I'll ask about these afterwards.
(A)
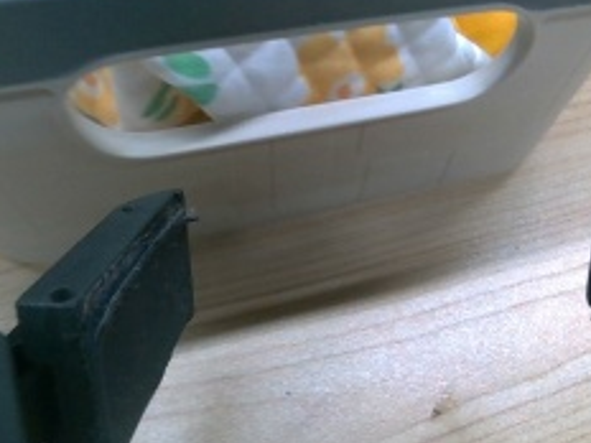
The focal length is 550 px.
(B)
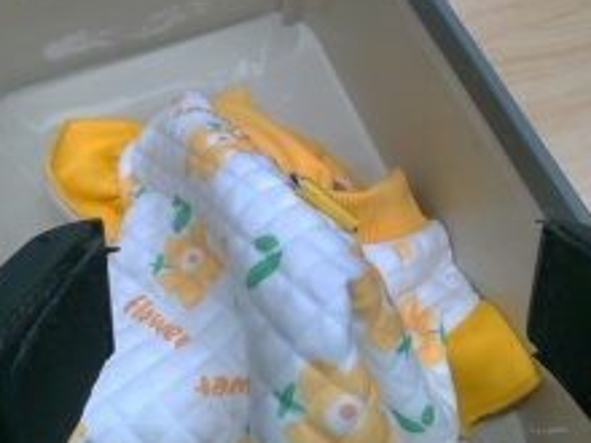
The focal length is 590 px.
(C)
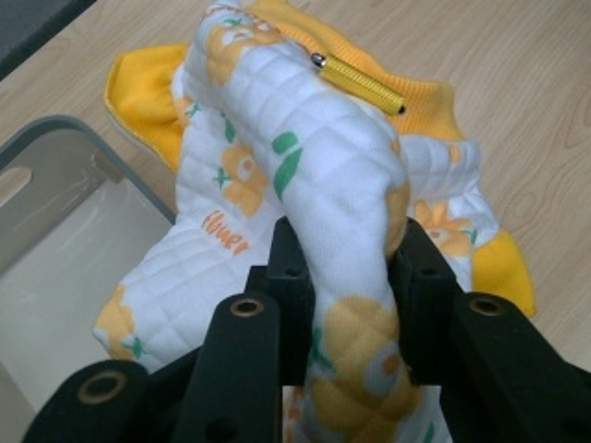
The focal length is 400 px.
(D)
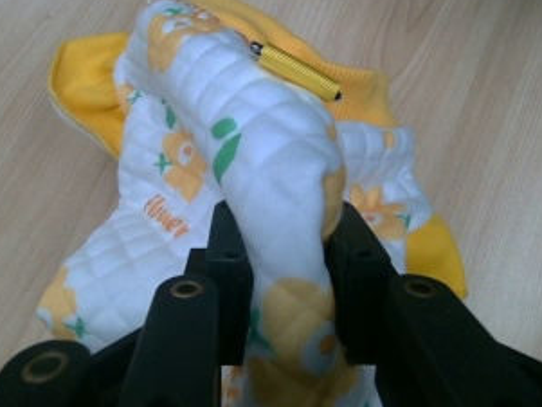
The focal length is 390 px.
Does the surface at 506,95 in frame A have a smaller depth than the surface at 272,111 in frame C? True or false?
False
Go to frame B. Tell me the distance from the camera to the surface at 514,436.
220 mm
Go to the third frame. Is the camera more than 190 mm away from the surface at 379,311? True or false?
False
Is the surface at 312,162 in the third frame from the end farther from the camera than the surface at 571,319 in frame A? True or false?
True
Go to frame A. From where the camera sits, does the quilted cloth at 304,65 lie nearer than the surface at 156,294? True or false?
False
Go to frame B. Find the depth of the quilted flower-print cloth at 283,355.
135 mm
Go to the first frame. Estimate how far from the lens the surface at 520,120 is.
135 mm
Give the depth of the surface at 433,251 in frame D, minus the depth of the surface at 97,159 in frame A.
33 mm
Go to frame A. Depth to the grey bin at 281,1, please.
81 mm
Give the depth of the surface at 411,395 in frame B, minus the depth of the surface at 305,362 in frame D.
80 mm
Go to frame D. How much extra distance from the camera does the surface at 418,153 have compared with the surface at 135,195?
89 mm
